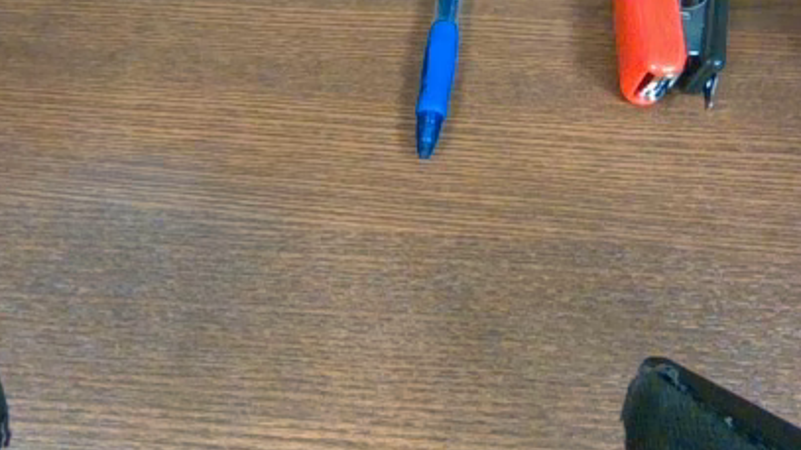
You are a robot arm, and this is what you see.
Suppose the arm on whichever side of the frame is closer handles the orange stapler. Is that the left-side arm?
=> no
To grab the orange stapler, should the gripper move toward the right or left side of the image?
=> right
